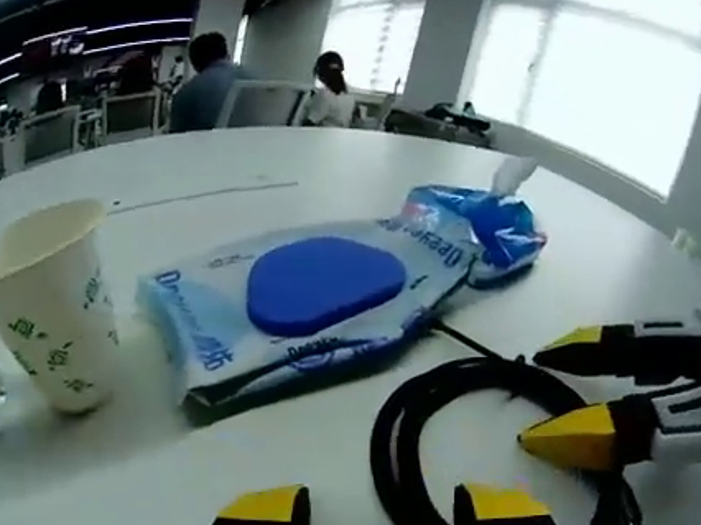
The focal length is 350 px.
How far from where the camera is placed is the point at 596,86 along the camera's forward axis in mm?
1592

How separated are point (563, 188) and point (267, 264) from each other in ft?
3.729

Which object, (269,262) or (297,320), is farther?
(269,262)

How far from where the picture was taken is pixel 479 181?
699 millimetres

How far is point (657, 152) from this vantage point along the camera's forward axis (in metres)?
1.344

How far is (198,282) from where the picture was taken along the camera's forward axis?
0.658ft

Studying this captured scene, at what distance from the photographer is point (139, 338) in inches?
6.93

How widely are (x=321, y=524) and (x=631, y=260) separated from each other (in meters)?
0.648

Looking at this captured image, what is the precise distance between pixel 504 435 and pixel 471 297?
13.2 centimetres

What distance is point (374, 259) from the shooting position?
24.9cm

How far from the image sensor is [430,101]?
9.147 feet

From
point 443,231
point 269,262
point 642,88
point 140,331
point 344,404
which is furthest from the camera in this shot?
point 642,88

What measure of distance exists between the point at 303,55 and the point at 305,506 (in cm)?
542.9

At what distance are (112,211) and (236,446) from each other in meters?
0.342

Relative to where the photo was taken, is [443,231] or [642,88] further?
[642,88]

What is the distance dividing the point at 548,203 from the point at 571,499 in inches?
28.69

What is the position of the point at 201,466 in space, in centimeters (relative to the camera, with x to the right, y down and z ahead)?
(-6.5, 8.0, 11.6)

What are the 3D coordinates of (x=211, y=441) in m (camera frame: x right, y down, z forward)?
(-0.063, 0.074, 0.128)

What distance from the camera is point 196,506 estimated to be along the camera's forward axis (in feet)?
0.330

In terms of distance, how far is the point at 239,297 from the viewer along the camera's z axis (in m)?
0.199

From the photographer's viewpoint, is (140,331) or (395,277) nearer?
(140,331)

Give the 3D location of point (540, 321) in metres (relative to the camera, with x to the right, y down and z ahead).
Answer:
(0.151, 0.043, 0.247)

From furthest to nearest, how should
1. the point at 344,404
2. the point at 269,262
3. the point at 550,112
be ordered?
1. the point at 550,112
2. the point at 269,262
3. the point at 344,404
